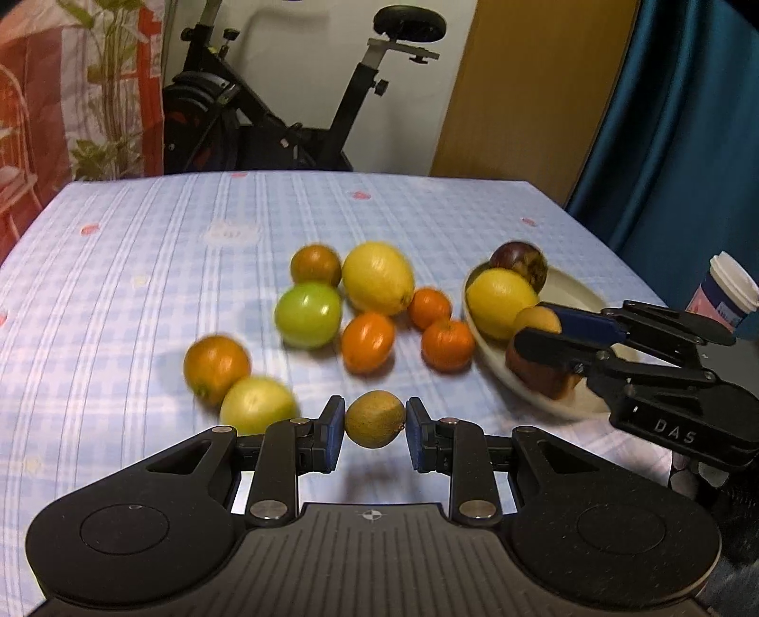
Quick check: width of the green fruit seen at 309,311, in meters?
0.044 meters.
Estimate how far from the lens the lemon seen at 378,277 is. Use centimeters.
24.8 centimeters.
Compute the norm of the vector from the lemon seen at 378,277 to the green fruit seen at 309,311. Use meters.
0.057 meters.
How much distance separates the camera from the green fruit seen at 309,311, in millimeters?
220 millimeters.
